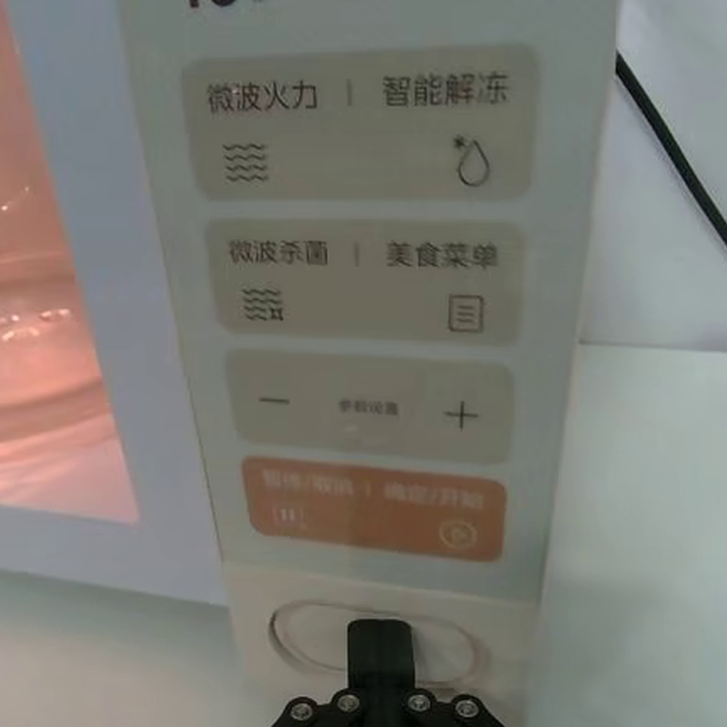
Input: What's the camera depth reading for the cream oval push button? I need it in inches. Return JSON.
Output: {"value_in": 6.9}
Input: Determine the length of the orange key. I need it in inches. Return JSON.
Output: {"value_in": 2.3}
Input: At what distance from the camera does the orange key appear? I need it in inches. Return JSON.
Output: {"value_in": 5.9}
